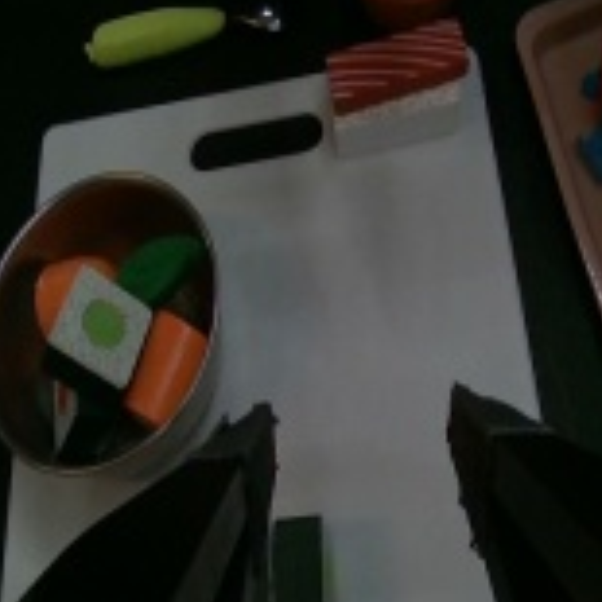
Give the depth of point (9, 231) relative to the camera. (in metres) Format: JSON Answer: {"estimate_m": 0.399}
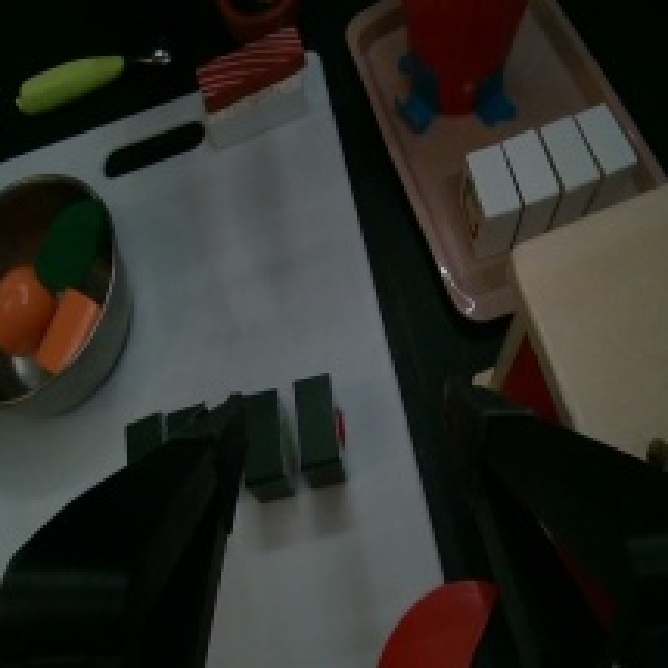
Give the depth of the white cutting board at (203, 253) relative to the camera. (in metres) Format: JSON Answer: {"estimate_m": 0.347}
